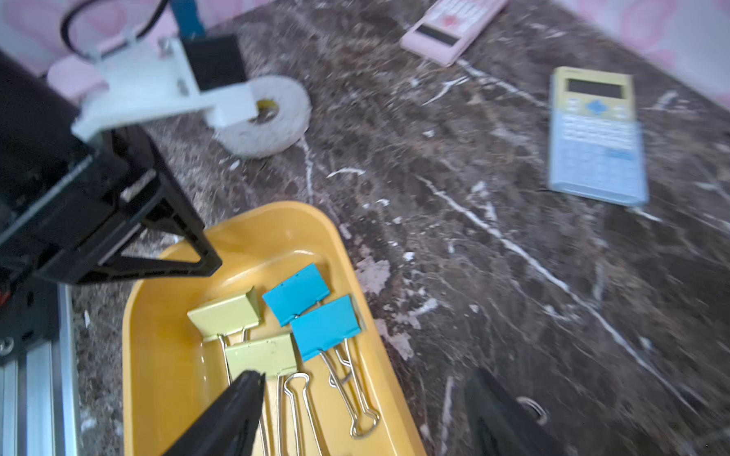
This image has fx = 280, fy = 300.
| depth separation the spot at pixel column 53, row 156 to the spot at pixel column 353, row 352 (inches) | 4.4 |
| camera depth of the spot at pixel column 167, row 376 (inches) | 8.0 |
| farther target (the spot at pixel column 212, row 264, the spot at pixel column 333, row 185) | spot at pixel column 333, row 185 |
| the spot at pixel column 343, row 143 → the spot at pixel column 333, row 185 length (inches) | 2.2 |
| the spot at pixel column 100, row 315 distance from lens (inches) | 10.3 |
